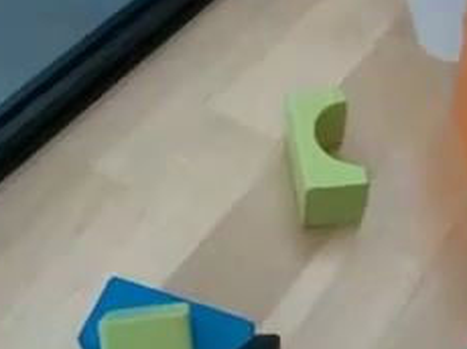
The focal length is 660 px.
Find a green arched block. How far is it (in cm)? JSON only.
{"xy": [329, 183], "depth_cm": 28.9}
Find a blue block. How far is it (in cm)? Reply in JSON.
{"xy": [222, 329], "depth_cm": 24.7}
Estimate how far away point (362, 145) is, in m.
0.343
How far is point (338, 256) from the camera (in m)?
0.305
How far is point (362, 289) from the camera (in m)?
0.296
